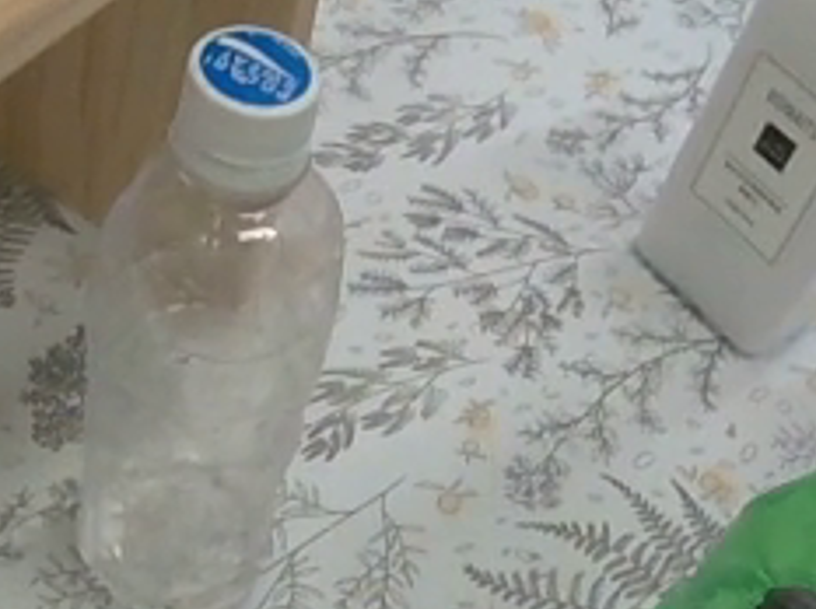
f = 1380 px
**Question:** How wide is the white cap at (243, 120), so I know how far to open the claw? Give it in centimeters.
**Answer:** 2.8 centimeters

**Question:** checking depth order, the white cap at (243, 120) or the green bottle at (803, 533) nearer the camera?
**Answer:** the white cap

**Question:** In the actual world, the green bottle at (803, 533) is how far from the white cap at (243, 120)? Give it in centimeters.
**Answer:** 17.2 centimeters

